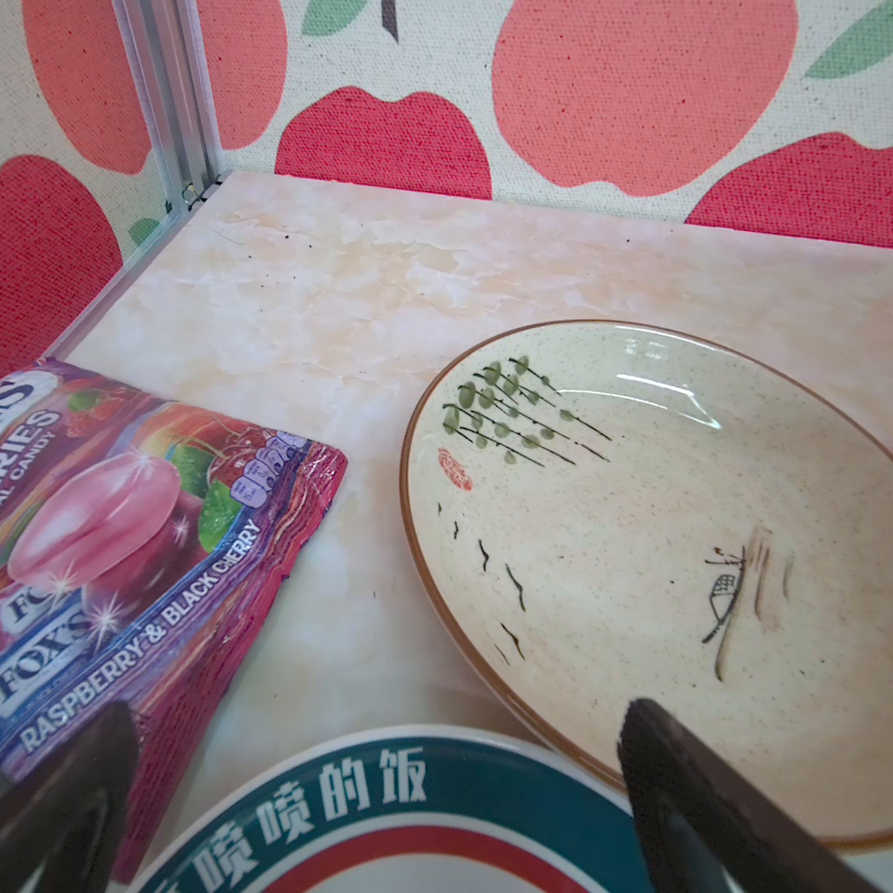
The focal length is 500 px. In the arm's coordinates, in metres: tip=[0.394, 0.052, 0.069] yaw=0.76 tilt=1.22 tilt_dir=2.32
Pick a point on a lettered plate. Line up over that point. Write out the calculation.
Lettered plate: at (408, 807)
Going straight down, the gripper lands at: (377, 772)
Error right in the picture: about 0.008 m
Error up in the picture: about -0.006 m
Picture right, in the arm's axes = (cos(yaw), sin(yaw)) = (cos(0.76), sin(0.76)) = (0.725, 0.689)
Picture up, in the arm's axes = (-sin(yaw), cos(yaw)) = (-0.689, 0.725)
Move = error right * picture right + error up * picture up = 0.008 * (0.725, 0.689) + (-0.006) * (-0.689, 0.725) = (0.010, 0.001) m
Target = tip + move = (0.394, 0.052) + (0.010, 0.001) = (0.404, 0.053) m
Distance to move = sqrt(0.010^2 + 0.001^2) = 0.010 m
Lined up before the move (within 0.02 m)? 0.010 < 0.02, so yes
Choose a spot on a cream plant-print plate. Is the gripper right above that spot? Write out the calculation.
Cream plant-print plate: at (676, 541)
Going straight down, the gripper lands at: (377, 772)
Error right in the picture: about 0.109 m
Error up in the picture: about 0.070 m
Picture right, in the arm's axes = (cos(yaw), sin(yaw)) = (cos(0.76), sin(0.76)) = (0.725, 0.689)
Picture up, in the arm's axes = (-sin(yaw), cos(yaw)) = (-0.689, 0.725)
Move = error right * picture right + error up * picture up = 0.109 * (0.725, 0.689) + 0.070 * (-0.689, 0.725) = (0.031, 0.126) m
Target = tip + move = (0.394, 0.052) + (0.031, 0.126) = (0.425, 0.178) m
Distance to move = sqrt(0.031^2 + 0.126^2) = 0.130 m
Lined up (within 0.02 m)? 0.130 >= 0.02, so no
